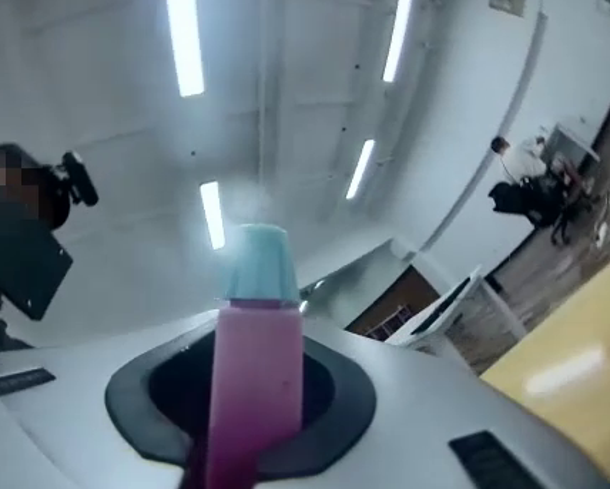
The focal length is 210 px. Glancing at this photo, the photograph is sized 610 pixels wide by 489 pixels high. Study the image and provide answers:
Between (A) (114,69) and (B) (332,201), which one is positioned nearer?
(A) (114,69)

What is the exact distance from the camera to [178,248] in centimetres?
450.4

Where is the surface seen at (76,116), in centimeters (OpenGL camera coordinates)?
(-306.1, 166.4, -154.5)

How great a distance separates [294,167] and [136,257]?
412.9cm

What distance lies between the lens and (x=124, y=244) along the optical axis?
359.7cm

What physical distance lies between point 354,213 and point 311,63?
4825 millimetres

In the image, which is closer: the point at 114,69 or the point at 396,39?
the point at 114,69

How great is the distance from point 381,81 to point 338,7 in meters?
1.745

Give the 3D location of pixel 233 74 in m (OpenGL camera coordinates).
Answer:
(-0.950, 2.497, -2.454)

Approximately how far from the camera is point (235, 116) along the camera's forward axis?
3.002m

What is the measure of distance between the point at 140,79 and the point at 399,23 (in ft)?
13.107

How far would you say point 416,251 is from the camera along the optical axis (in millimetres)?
6460

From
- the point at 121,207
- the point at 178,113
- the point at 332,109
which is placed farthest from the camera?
the point at 332,109

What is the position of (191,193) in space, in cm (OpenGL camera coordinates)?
(-216.3, 95.1, -369.0)

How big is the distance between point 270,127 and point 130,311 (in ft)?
15.958

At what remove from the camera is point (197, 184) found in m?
3.602

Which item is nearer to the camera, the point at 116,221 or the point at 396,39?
the point at 396,39

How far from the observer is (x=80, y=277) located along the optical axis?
332.9cm

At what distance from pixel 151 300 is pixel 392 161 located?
23.033 feet

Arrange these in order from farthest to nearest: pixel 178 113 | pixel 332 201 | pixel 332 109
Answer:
pixel 332 201, pixel 332 109, pixel 178 113

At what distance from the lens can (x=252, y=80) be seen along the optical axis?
2.685 metres

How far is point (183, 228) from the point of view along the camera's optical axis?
4.237 metres

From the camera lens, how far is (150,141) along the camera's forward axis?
2524 mm
